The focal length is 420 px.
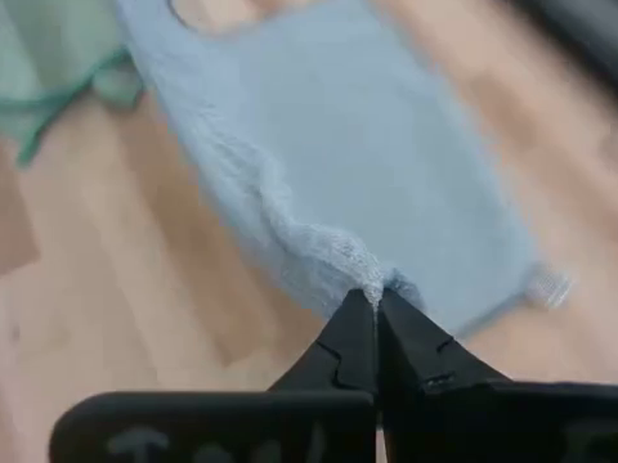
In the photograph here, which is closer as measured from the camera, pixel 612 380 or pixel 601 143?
pixel 612 380

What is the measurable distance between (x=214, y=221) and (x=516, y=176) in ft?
0.826

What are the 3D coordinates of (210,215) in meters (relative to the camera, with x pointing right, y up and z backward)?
(-0.079, 0.013, -0.337)

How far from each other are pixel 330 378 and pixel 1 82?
47.3cm

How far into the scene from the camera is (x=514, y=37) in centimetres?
39.9

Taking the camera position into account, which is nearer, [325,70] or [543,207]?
[543,207]

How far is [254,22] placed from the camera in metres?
0.418

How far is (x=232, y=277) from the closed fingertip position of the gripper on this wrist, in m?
0.221

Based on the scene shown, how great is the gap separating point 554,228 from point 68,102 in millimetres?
435

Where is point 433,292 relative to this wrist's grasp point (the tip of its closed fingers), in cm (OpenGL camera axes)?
(7.8, -2.6, -19.8)

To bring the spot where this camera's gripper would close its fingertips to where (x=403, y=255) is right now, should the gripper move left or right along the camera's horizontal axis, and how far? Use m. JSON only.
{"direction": "right", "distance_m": 0.058}

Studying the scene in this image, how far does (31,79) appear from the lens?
0.399 m

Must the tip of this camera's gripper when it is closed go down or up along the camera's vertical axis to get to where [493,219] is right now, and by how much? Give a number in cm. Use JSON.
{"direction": "up", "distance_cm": 2.9}

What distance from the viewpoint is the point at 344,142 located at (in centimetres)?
36.0

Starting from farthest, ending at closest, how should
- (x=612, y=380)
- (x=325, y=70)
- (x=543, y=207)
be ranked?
(x=325, y=70), (x=543, y=207), (x=612, y=380)

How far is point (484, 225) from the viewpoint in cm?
32.5

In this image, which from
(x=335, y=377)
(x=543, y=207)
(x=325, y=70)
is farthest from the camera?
(x=325, y=70)

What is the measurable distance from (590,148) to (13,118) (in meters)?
0.510

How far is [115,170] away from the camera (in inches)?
14.06

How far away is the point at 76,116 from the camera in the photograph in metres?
0.381

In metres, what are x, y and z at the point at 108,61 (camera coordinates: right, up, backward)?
(-0.187, 0.160, -0.396)

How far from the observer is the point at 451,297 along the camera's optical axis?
0.305 meters

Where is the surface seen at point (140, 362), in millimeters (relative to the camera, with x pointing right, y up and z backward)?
(-118, -92, -296)

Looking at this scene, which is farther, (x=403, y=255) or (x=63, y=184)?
(x=63, y=184)

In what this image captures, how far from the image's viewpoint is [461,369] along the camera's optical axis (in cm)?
6.3

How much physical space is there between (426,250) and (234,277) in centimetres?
14.8

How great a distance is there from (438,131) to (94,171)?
0.972 ft
